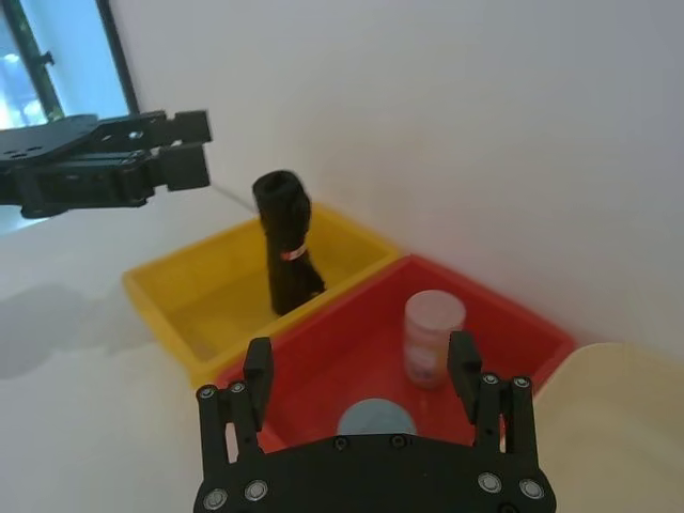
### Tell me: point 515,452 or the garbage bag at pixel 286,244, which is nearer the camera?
point 515,452

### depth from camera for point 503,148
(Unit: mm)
344

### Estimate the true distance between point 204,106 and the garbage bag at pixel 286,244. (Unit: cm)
36.4

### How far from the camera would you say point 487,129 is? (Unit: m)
0.346

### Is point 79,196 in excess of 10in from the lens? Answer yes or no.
No

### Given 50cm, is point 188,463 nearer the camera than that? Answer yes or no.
Yes

